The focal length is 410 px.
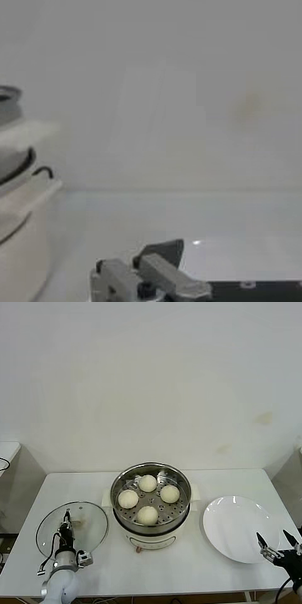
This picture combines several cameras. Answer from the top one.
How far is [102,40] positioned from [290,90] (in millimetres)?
308

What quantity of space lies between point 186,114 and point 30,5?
29.5cm

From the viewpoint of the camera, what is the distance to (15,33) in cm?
72.4

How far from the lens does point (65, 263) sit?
56.4 centimetres

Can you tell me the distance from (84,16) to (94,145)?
0.211m

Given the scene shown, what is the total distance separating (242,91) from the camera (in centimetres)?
64.9

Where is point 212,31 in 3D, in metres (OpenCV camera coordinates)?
(0.096, -0.185, 0.633)

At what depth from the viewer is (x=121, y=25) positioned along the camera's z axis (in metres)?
0.669

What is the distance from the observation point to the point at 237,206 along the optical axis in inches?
25.39

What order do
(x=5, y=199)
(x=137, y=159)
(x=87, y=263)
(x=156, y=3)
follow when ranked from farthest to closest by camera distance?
(x=137, y=159) > (x=156, y=3) > (x=87, y=263) > (x=5, y=199)

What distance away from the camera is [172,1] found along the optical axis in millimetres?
636

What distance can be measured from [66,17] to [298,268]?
1.687 ft

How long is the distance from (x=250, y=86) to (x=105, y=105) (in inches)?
9.56

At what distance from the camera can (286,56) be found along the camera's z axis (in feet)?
2.011

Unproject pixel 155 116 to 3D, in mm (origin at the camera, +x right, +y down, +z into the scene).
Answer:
(10, -57, 702)

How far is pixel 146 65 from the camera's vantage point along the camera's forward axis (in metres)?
0.679

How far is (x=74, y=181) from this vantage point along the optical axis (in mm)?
781

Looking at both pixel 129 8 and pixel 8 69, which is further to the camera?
pixel 8 69

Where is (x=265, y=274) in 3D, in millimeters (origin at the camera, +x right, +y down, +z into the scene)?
(130, 143, 457)

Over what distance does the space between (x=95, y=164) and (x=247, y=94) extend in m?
0.294

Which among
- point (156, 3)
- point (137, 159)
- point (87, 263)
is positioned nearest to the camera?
point (87, 263)

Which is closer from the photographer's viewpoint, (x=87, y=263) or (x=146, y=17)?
(x=87, y=263)

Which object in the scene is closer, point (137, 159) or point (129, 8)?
point (129, 8)
